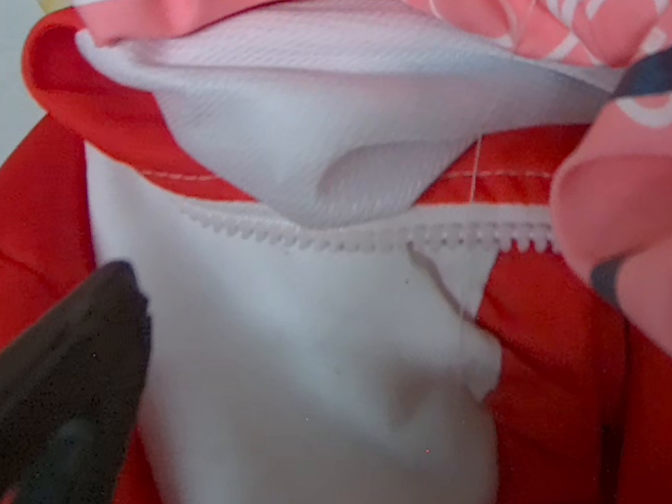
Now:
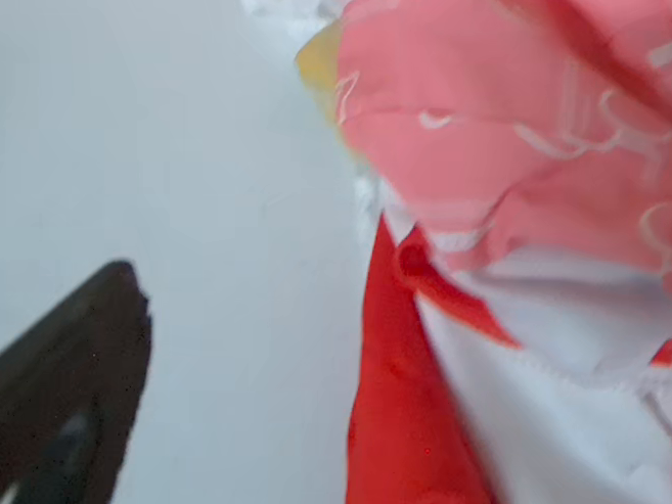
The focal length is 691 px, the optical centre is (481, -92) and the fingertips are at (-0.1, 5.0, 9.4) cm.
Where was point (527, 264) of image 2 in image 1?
[237, 40]
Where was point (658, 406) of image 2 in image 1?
[441, 274]
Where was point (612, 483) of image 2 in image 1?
[375, 441]
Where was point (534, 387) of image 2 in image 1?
[252, 282]
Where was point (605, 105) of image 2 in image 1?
out of view
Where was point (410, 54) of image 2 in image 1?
out of view
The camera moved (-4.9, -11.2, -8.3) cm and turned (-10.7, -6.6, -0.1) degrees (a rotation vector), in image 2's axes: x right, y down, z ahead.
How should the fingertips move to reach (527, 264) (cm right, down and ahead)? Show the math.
In image 1: (237, 40)
Lens distortion: small
Corrected for the turn = (237, 40) rotated by (10.7, 6.6, 0.1) degrees = (327, -93)
Parallax in y = -93 − 264 = -357 px
Pixels from centre = -93 − (-92) = -1 px
Depth = (focal length × move down − pixels from centre × move ahead) ÷ parallax = (691 × (-11.2) − (-1) × (-8.3)) ÷ (-357) = (-7739.2 − 8.3) ÷ (-357) = -7747.5 ÷ (-357) = 21.7 cm
Right of the camera ≈ 1.4 cm
Down from the camera ≈ 10.5 cm
From the fingertips = (right, down, depth) − fingertips = (1.4, 10.5, 21.7) − (-0.1, 5.0, 9.4) = (1.5, 5.5, 12.3) cm
Between the fingers? no
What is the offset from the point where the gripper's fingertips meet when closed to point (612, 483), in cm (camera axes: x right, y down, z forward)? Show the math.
In image 1: (375, 441)
Lens distortion: small, but non-square pixels can throw off triangulation
Depth ≈ 23.5 cm
Right of the camera ≈ 4.4 cm
Down from the camera ≈ 18.4 cm
From the fingertips = (right, down, depth) − fingertips = (4.4, 18.4, 23.5) − (-0.1, 5.0, 9.4) = (4.5, 13.4, 14.1) cm
Between the fingers? no
